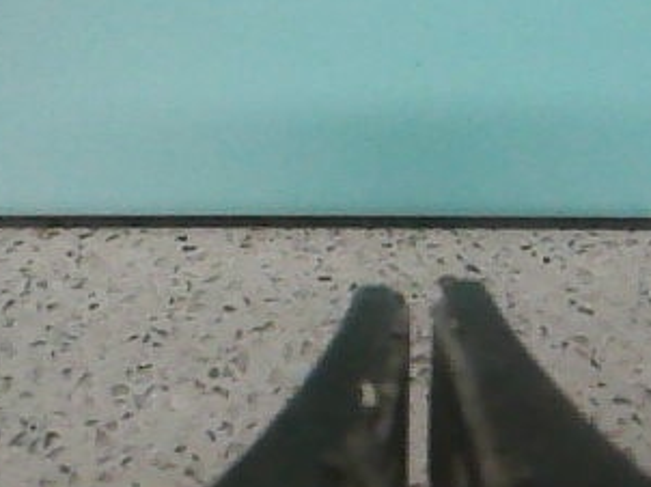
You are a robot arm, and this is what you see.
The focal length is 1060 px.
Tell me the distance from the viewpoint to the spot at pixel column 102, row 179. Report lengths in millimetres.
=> 195 mm, roughly.
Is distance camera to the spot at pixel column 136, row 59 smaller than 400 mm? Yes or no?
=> Yes.
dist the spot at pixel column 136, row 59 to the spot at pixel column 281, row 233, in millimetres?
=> Around 46 mm.
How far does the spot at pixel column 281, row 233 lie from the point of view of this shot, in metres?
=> Estimated at 0.203 m.
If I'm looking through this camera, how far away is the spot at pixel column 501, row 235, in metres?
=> Estimated at 0.201 m.
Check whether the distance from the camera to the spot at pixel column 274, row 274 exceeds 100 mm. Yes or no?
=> Yes.
